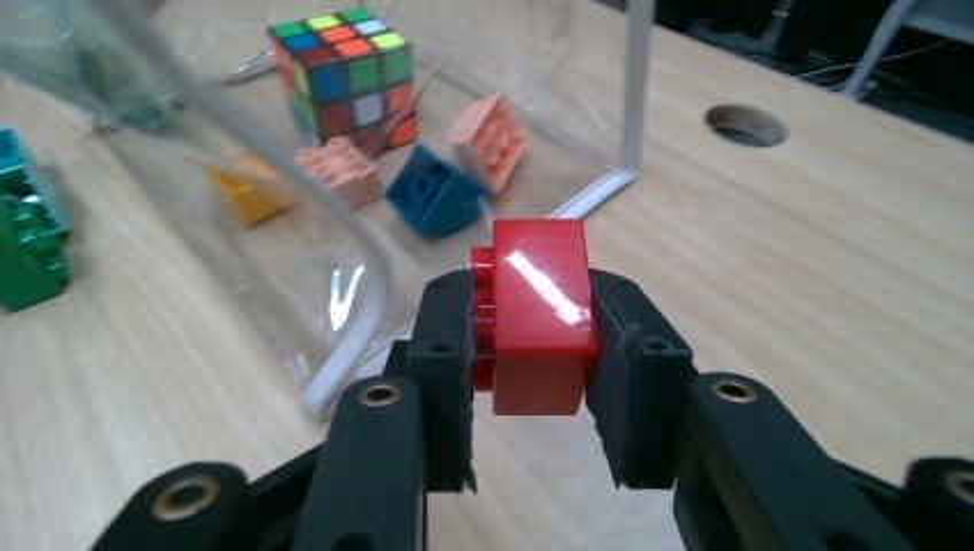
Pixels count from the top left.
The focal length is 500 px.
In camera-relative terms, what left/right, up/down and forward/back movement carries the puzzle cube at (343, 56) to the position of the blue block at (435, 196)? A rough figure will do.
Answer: 4 cm right; 7 cm down; 1 cm back.
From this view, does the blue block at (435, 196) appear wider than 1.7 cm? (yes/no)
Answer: Yes.
